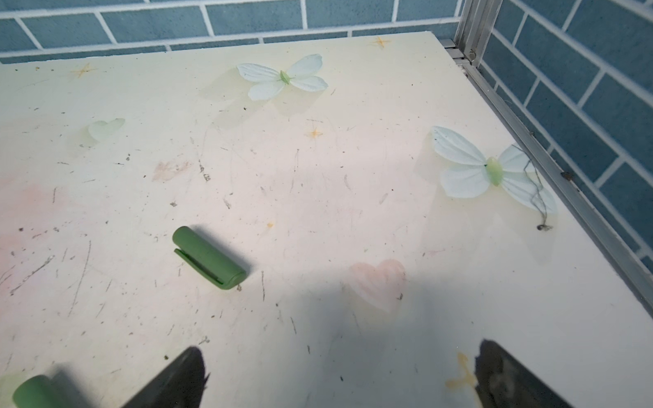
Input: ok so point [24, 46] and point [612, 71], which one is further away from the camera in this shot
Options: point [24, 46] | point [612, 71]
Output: point [24, 46]
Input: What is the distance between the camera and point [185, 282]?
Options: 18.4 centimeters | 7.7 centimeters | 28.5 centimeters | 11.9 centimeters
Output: 18.4 centimeters
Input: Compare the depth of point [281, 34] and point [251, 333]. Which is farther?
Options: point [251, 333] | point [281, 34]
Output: point [281, 34]
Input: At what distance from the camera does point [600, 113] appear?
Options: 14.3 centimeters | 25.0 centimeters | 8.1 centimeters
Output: 25.0 centimeters
